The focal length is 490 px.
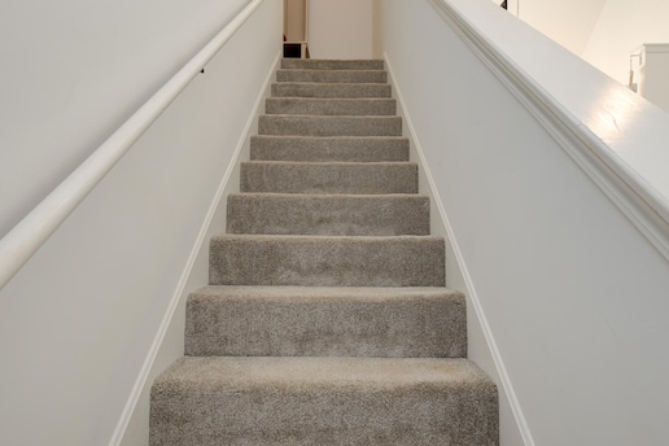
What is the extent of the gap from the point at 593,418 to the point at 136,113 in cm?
99

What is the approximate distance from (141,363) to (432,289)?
0.89 metres

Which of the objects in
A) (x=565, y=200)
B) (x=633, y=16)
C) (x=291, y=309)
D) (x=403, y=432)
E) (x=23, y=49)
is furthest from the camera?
(x=633, y=16)

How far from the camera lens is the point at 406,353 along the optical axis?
1.43 meters

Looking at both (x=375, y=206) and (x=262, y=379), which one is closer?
(x=262, y=379)

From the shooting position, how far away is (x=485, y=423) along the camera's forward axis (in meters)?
1.17

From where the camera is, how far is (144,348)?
46.4 inches

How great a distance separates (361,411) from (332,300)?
353mm

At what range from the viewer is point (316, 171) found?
2.20 meters

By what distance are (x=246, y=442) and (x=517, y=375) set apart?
65cm

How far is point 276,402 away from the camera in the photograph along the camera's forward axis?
1.18 m

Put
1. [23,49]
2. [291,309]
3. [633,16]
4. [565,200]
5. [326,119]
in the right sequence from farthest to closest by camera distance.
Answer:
[633,16] > [326,119] > [291,309] > [565,200] > [23,49]

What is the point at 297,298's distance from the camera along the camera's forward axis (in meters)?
1.45

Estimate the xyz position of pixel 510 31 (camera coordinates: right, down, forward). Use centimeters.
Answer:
(44, -48, 125)

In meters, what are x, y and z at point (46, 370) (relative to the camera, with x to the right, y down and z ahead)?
(-0.48, 0.24, 0.81)

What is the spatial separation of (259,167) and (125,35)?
3.86 ft

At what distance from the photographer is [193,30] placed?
1.51 m

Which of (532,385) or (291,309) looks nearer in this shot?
(532,385)

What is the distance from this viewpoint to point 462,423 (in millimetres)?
1174

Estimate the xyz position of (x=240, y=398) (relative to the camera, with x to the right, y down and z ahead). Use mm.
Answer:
(-227, 424, 1175)

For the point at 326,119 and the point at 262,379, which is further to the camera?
the point at 326,119

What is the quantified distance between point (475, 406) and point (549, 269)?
429 mm

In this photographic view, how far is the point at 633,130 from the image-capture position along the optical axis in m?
0.72
